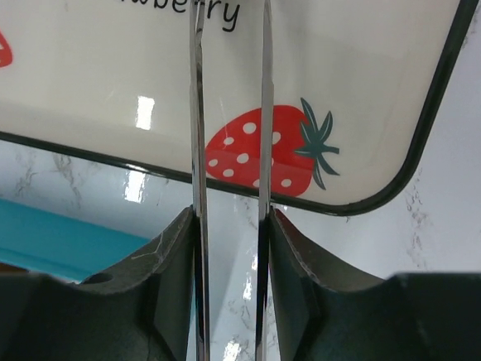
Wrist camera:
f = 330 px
**Question:** For alignment with the white strawberry-printed tray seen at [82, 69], what lateral step should the arm take? I need it in inches.
**Answer:** 3.7 to the left

**Question:** please estimate depth for the white strawberry-printed tray
I need it in inches. Leave out the unit.
**Answer:** 8.0

